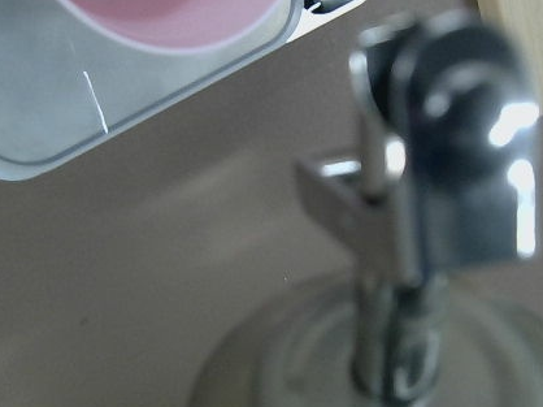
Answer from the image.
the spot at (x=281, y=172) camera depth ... 324 millimetres
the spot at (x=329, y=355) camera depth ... 140 millimetres
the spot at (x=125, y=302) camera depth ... 307 millimetres
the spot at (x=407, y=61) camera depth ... 98 millimetres
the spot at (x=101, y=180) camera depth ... 284 millimetres
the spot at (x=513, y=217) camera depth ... 100 millimetres
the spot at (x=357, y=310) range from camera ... 127 millimetres
